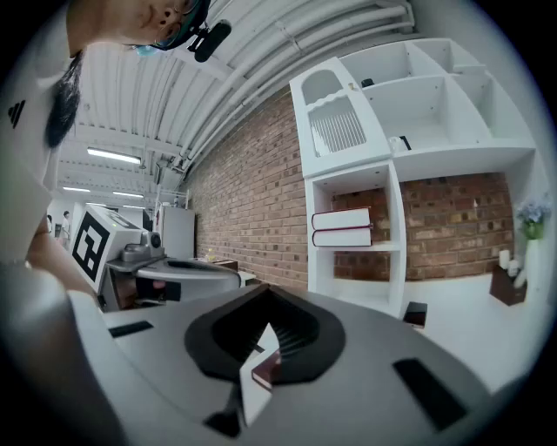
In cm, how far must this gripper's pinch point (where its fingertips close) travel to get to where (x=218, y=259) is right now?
158.5

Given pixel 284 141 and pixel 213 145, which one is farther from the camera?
pixel 213 145

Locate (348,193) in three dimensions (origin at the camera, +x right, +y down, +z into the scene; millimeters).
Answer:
(401, -150, 629)

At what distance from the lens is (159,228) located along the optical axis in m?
1.57

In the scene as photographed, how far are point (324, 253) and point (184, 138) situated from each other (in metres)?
2.95

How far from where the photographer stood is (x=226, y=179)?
1.48 meters

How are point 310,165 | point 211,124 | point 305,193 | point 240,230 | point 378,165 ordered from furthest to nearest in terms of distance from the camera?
point 211,124 > point 240,230 > point 305,193 > point 310,165 > point 378,165

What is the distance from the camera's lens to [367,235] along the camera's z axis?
0.987 feet

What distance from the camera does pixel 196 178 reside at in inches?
91.84

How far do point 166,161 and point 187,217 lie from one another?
1.83 metres

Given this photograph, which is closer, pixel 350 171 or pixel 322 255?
pixel 350 171

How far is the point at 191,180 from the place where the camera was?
2.54 m

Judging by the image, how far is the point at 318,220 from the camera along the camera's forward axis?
1.282 feet

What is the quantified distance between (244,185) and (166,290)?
1217 mm

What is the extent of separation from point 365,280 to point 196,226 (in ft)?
7.68

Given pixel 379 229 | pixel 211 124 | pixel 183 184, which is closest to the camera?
pixel 379 229

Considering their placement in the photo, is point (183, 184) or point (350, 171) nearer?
point (350, 171)

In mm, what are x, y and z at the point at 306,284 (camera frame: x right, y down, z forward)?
(211, 382, 751)

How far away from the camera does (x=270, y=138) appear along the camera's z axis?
1.05 meters

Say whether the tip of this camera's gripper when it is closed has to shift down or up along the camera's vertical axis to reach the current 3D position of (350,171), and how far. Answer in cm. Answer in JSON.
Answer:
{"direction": "up", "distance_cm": 21.3}

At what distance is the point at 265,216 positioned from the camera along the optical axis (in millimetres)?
1016

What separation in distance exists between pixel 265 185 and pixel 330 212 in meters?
0.76

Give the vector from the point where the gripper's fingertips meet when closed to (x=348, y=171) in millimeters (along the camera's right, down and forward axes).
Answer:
(247, -214, 261)

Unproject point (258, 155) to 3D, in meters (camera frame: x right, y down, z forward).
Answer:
(-0.133, -0.615, 1.133)

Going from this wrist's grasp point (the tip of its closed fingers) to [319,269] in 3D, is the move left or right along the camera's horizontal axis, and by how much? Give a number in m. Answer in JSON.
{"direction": "right", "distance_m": 0.176}

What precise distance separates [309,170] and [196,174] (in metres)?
2.67

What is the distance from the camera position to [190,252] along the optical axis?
1.85 m
